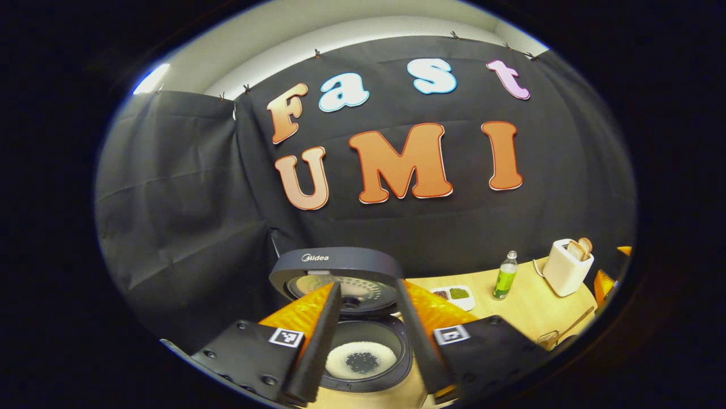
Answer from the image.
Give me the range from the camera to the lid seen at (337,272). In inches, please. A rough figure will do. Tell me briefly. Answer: It's 8 inches away.
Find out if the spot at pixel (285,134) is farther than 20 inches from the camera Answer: yes
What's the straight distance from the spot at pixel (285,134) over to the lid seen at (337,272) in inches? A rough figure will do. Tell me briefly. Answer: 34 inches or so.
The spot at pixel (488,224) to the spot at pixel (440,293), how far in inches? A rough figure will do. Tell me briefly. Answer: My estimate is 14 inches.
